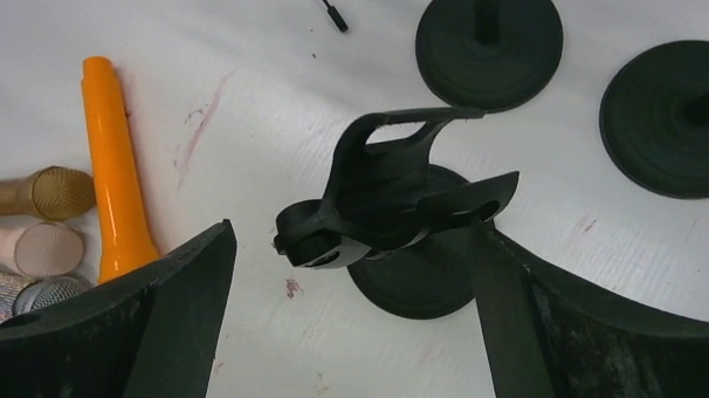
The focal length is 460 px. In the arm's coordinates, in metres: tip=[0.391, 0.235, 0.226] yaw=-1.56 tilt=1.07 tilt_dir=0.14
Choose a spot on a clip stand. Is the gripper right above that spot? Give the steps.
Clip stand: at (488, 45)
Spot straight below the gripper: (351, 234)
Offset right in the picture ≈ 0.054 m
Offset up in the picture ≈ 0.146 m
Picture right, in the arm's axes = (cos(yaw), sin(yaw)) = (cos(-1.56), sin(-1.56)) = (0.011, -1.000)
Picture up, in the arm's axes = (-sin(yaw), cos(yaw)) = (1.000, 0.011)
Move = offset right · picture right + offset up · picture up = 0.054 · (0.011, -1.000) + 0.146 · (1.000, 0.011) = (0.147, -0.052) m
Goal = tip + move = (0.391, 0.235) + (0.147, -0.052) = (0.538, 0.183) m
Length of the move = √(0.147² + (-0.052)²) = 0.156 m
Lined up (within 0.02 m)? 0.156 ≥ 0.02, so no
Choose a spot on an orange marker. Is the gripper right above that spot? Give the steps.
Orange marker: at (129, 249)
Spot straight below the gripper: (351, 234)
Offset right in the picture ≈ -0.234 m
Offset up in the picture ≈ 0.000 m
Picture right, in the arm's axes = (cos(yaw), sin(yaw)) = (cos(-1.56), sin(-1.56)) = (0.011, -1.000)
Picture up, in the arm's axes = (-sin(yaw), cos(yaw)) = (1.000, 0.011)
Move = offset right · picture right + offset up · picture up = -0.234 · (0.011, -1.000) + 0.000 · (1.000, 0.011) = (-0.003, 0.234) m
Goal = tip + move = (0.391, 0.235) + (-0.003, 0.234) = (0.388, 0.469) m
Length of the move = √((-0.003)² + 0.234²) = 0.234 m
Lined up (within 0.02 m)? 0.234 ≥ 0.02, so no
